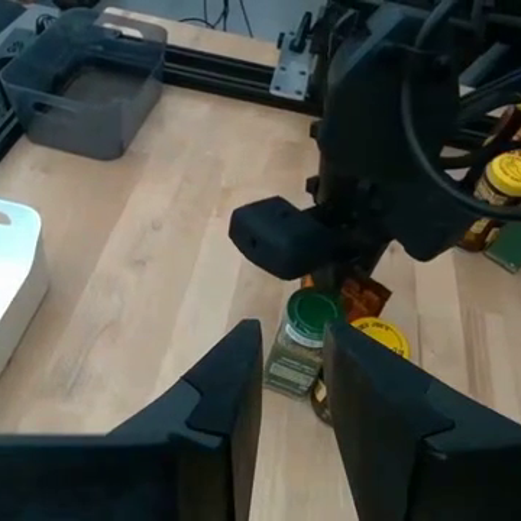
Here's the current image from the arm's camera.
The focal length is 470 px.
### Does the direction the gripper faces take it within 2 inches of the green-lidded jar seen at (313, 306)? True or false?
false

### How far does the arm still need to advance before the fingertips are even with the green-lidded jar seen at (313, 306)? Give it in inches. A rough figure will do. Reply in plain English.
The green-lidded jar seen at (313, 306) lies ahead of the gripper tips, along the gripper axis, by 8 inches.

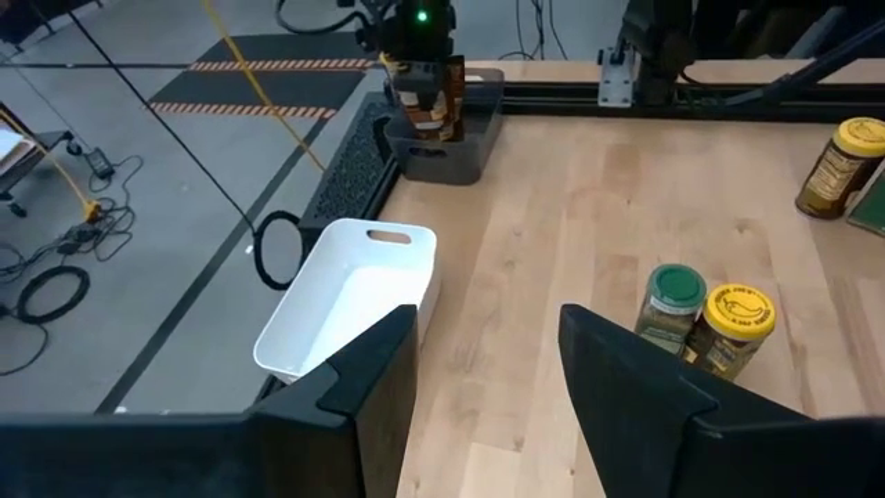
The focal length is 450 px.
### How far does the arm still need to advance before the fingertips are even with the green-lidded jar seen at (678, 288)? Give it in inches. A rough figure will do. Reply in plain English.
The green-lidded jar seen at (678, 288) lies ahead of the gripper tips, along the gripper axis, by 10 inches.

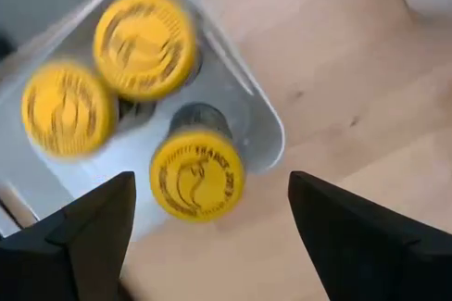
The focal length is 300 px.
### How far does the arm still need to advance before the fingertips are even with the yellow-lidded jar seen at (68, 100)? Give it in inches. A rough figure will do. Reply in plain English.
The yellow-lidded jar seen at (68, 100) lies ahead of the gripper tips, along the gripper axis, by 2 inches.

